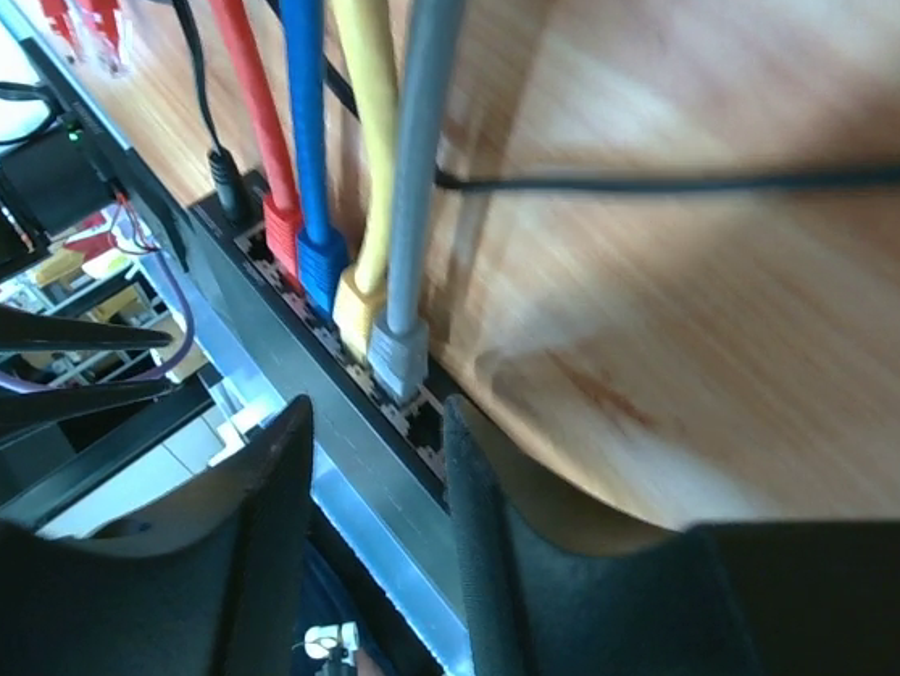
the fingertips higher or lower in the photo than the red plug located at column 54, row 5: Lower
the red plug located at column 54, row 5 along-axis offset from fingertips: 197 millimetres
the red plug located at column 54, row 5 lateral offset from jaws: Left: 143 millimetres
